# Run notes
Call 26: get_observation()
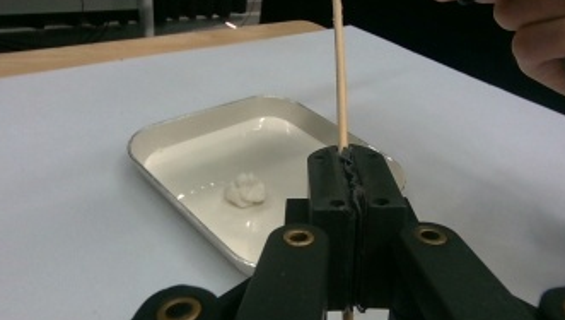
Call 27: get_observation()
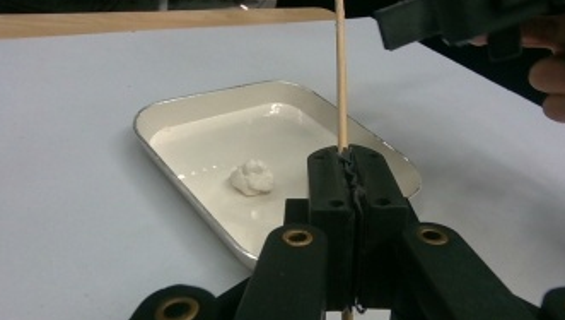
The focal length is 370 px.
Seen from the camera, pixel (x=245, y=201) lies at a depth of 222 millimetres.
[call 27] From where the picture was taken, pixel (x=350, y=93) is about 374 millimetres away.
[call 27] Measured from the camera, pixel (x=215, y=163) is 242 millimetres away.
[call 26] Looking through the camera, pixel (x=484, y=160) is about 336 millimetres away.
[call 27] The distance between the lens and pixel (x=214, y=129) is 270 millimetres.
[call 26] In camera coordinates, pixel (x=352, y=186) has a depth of 85 millimetres.
